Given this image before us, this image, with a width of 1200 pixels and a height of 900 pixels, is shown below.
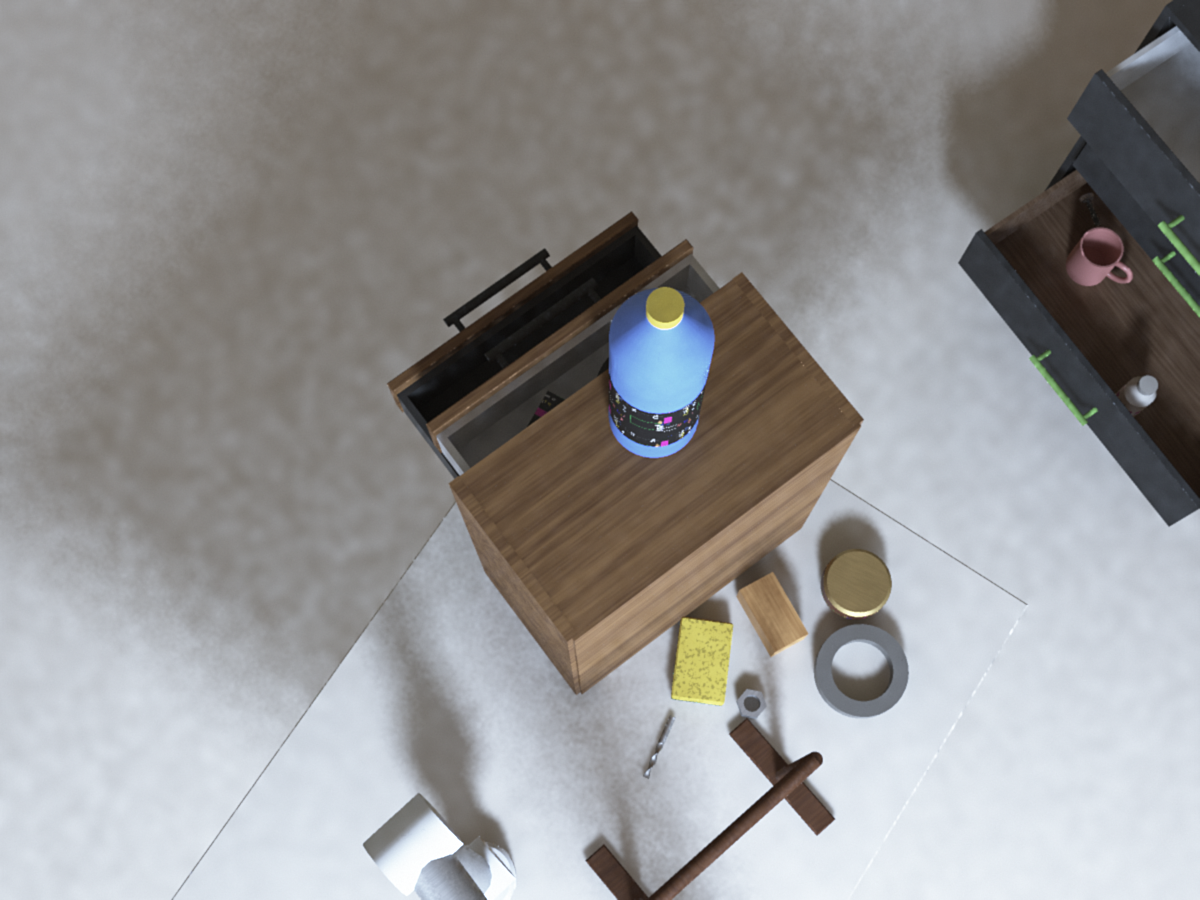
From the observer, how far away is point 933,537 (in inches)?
109.03

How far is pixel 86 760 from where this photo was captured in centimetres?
267.6

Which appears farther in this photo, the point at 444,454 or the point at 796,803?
the point at 796,803

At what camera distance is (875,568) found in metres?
1.96

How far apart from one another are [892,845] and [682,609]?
0.96 meters

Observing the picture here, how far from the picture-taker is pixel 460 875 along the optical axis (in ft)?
4.78

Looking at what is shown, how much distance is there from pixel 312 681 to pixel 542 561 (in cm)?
130.8

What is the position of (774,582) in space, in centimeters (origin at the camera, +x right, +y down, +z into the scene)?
(21.4, 16.3, 194.4)

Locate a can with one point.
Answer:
[856,584]

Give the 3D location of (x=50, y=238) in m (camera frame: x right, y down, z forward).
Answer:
(-1.012, -0.389, 2.916)

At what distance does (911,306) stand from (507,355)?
4.309 feet

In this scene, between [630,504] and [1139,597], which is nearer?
[630,504]

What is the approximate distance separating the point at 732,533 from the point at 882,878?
49.40 inches

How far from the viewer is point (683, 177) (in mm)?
2943

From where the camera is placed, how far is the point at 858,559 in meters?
1.97

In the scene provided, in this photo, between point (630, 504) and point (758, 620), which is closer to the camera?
point (630, 504)

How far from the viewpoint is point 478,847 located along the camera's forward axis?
1776 millimetres

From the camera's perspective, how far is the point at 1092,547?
276.4 centimetres

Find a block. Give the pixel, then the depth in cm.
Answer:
[772, 614], 193.4 cm
